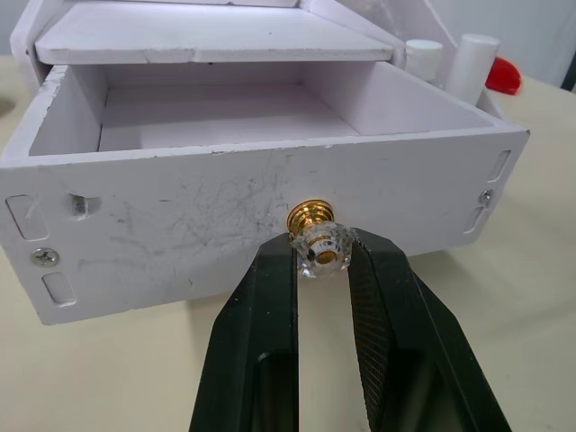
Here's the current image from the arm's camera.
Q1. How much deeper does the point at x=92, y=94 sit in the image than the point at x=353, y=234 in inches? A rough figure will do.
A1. 3

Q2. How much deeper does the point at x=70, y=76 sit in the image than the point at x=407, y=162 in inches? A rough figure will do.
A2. 1

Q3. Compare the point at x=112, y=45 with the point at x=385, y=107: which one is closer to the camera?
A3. point at x=112, y=45

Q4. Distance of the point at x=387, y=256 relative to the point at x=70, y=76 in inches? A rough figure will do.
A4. 5

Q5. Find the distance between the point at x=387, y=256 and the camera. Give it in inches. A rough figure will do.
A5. 3

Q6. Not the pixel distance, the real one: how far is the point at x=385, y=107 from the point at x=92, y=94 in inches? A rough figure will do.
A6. 5

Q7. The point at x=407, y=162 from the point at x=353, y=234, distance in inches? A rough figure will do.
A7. 1

